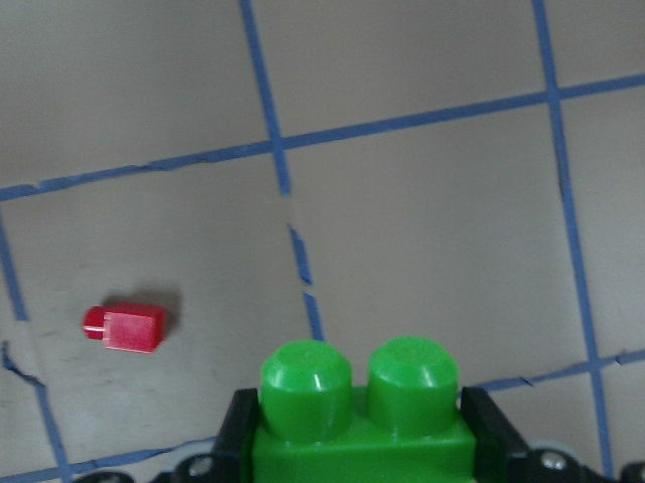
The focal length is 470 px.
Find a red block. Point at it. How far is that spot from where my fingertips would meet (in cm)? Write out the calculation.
Where the fingertips would meet: pixel (359, 410), depth ≈ 16.0 cm
Red block: pixel (126, 326), depth ≈ 36.1 cm
Forward = object depth - fingertip depth = 36.1 - 16.0 = 20.1 cm
Right of the fingertips ≈ -16.4 cm
Down from the fingertips ≈ 0.8 cm
Straight-line distance = sqrt(forward^2 + right^2 + down^2) = sqrt(20.1^2 + (-16.4)^2 + 0.8^2) = 26.0 cm
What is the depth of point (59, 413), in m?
0.396
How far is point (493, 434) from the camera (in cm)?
12.3
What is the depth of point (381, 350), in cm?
14.6
